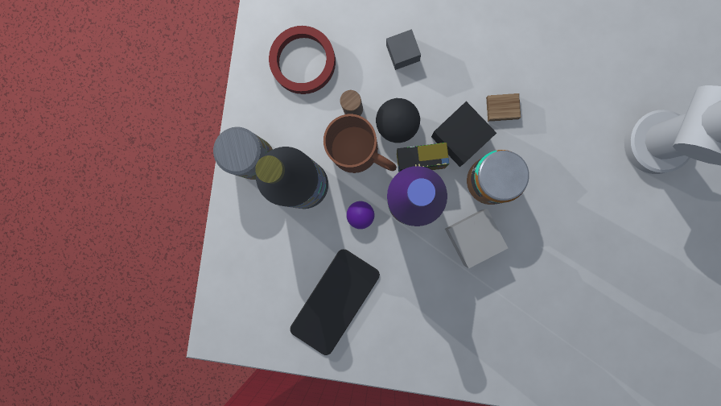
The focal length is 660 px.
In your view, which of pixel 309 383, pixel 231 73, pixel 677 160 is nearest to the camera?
pixel 677 160

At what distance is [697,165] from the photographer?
100.5 cm

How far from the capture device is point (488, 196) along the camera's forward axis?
91.0 centimetres

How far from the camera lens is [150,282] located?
1988mm

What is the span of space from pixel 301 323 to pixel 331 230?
0.149 meters

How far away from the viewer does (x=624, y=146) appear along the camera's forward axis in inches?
39.56

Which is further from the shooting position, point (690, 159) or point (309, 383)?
point (309, 383)

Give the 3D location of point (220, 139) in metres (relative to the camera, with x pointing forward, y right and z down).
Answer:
(0.915, -0.194, -0.087)

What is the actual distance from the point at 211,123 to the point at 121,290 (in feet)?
1.865

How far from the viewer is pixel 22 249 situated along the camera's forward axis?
200.8 centimetres

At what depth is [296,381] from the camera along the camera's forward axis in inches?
66.65

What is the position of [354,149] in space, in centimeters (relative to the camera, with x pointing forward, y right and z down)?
(102.5, -0.9, -8.3)

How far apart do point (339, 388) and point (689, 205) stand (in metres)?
0.991

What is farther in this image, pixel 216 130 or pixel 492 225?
pixel 216 130

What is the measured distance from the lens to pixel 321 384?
1697mm

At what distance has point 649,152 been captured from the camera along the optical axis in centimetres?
97.4

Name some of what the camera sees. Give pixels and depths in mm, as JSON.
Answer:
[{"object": "bottle", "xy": [417, 196], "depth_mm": 722}, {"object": "box", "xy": [423, 156], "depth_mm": 940}, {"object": "block", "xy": [403, 49], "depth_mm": 989}]

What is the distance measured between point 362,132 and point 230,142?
215 mm
